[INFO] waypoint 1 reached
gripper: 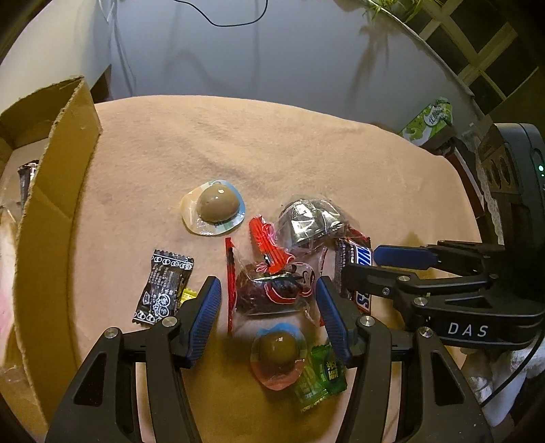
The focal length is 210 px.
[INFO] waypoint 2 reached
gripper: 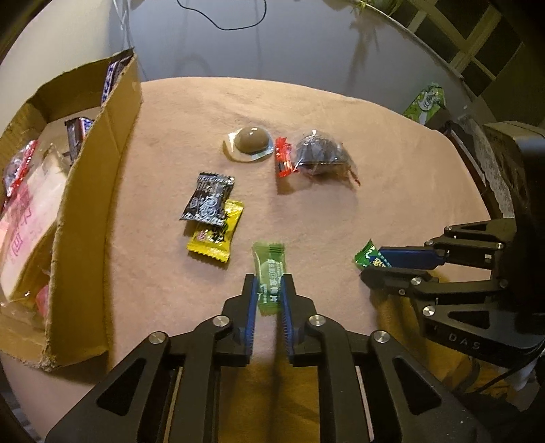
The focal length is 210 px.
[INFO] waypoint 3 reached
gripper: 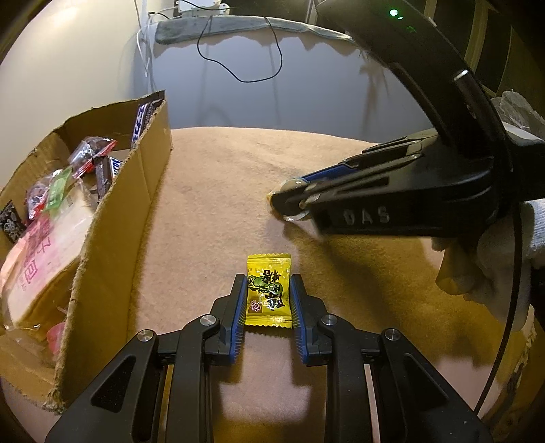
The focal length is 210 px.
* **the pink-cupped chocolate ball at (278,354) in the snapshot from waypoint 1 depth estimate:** 4.4 inches
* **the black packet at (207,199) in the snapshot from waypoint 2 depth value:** 5.3 inches
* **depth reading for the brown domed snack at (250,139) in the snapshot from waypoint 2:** 6.4 inches
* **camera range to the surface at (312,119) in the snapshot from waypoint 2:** 8.4 inches
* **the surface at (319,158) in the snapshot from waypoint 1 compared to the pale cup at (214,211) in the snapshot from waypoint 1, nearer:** The pale cup at (214,211) in the snapshot from waypoint 1
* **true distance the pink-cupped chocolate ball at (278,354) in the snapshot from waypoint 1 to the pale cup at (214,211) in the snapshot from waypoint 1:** 3.9 inches
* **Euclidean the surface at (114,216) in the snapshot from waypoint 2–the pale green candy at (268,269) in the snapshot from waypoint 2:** 4.7 inches
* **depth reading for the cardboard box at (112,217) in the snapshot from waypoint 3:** 3.4 inches
